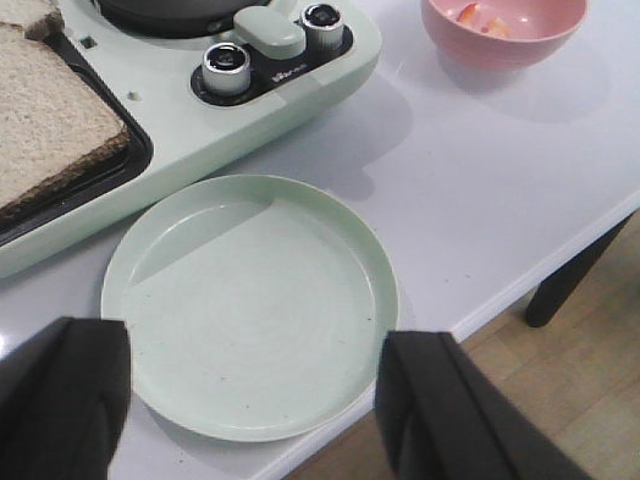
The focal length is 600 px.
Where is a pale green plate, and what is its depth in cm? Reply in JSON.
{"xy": [250, 301], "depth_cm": 38.7}
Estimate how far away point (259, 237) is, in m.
0.414
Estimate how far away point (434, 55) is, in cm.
53.3
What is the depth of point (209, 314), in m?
0.380
